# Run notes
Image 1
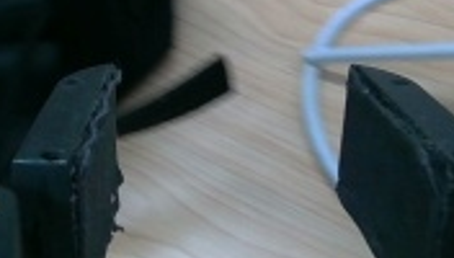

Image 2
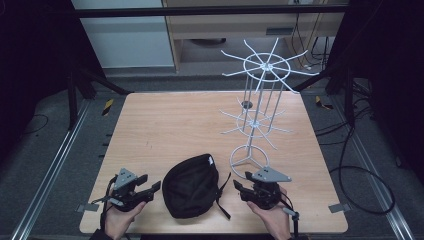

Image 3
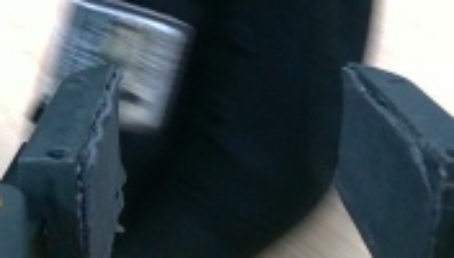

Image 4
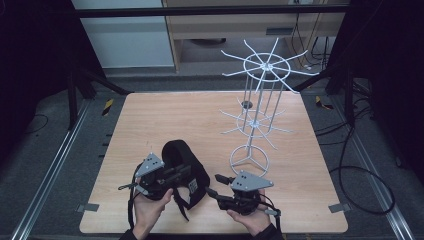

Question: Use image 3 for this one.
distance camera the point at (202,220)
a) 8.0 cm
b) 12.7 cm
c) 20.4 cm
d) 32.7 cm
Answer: c)

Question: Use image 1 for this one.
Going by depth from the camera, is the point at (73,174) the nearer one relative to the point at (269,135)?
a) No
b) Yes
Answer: b)

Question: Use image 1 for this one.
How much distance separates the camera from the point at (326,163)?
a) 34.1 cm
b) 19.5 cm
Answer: b)

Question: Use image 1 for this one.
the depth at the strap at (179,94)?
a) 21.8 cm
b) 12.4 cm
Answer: a)

